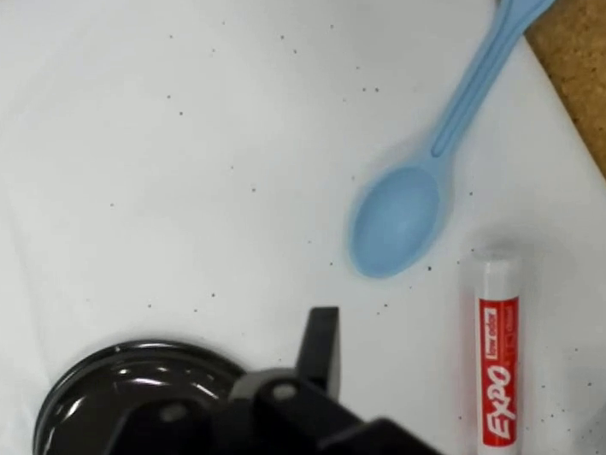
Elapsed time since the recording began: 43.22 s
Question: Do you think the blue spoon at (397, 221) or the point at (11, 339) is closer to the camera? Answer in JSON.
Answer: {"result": "blue spoon at (397, 221)"}

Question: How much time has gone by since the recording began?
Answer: 43.22 seconds

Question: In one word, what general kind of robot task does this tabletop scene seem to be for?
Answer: Manipulation

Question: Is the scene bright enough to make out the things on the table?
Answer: Yes, the scene is brightly lit and the objects are easy to see.

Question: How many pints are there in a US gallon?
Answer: 8 pints

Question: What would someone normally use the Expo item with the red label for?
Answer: Writing on a whiteboard

